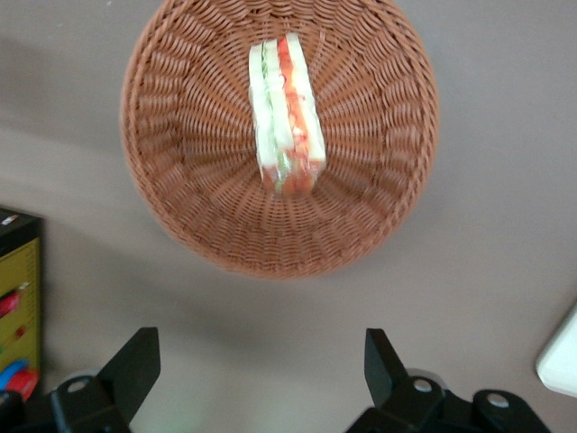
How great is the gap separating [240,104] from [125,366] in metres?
0.28

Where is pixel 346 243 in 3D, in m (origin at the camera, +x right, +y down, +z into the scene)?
(0.059, 0.023, 0.371)

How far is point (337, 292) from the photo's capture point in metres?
0.44

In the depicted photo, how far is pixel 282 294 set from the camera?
17.50 inches

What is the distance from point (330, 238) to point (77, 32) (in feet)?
1.09

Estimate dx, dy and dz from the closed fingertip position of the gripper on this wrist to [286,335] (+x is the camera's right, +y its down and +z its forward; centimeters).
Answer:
(0.6, 9.9, 30.2)

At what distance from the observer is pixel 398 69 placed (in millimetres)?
315

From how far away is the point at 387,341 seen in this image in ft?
0.42

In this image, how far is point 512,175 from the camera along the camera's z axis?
0.38 m

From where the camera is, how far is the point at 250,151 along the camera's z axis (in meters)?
0.36

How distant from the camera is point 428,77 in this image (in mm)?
302

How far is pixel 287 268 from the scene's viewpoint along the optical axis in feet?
1.22

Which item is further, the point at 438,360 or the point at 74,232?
the point at 438,360

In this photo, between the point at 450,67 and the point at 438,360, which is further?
the point at 438,360

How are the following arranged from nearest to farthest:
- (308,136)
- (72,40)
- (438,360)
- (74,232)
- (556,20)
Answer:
(308,136) < (556,20) < (72,40) < (74,232) < (438,360)

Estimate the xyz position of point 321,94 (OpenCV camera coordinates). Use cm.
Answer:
(3.0, -12.7, 34.9)

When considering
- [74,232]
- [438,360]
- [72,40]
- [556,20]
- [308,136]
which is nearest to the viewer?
[308,136]

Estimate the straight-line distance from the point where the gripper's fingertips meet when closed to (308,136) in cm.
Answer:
15.3

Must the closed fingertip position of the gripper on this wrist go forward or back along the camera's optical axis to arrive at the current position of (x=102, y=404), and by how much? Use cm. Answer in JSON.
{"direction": "back", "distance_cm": 6.6}

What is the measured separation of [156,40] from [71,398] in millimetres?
290

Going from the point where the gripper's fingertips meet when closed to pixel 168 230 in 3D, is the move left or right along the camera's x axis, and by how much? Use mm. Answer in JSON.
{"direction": "left", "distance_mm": 113}

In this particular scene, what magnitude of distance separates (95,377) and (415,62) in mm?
311

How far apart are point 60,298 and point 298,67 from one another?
0.42m

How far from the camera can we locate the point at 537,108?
0.35m

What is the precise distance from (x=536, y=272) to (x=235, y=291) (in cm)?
36.8

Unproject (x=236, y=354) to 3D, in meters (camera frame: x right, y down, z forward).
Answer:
(-0.075, 0.183, 0.480)

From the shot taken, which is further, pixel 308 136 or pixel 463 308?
pixel 463 308
